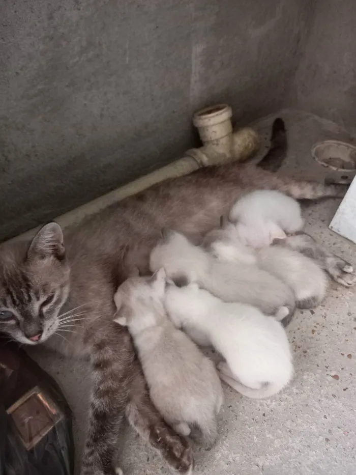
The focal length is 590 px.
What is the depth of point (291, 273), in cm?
58.5
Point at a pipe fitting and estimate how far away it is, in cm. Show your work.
Position in the image: (221, 137)
Edges: (193, 120), (253, 154)
Size in the image = sqrt((253 - 193)^2 + (154 - 120)^2) = 69 px
Physical size: about 8.7 cm
Distance from the camera = focal length * physical size / size in the image = 590 * 8.7 / 69 = 74.4 cm
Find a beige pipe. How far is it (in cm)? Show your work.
Position in the image: (185, 165)
Edges: (12, 239), (250, 129)
Size in the image = sqrt((250 - 12)^2 + (239 - 129)^2) = 262 px
Physical size: about 32.7 cm
Distance from the camera = focal length * physical size / size in the image = 590 * 32.7 / 262 = 73.6 cm
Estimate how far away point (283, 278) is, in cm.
58.4
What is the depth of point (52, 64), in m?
0.580
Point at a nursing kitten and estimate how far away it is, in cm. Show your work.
Position in the image: (170, 360)
Edges: (129, 279), (213, 444)
Size in the image = sqrt((213 - 129)^2 + (444 - 279)^2) = 185 px
Physical size: about 16.8 cm
Distance from the camera = focal length * physical size / size in the image = 590 * 16.8 / 185 = 53.6 cm
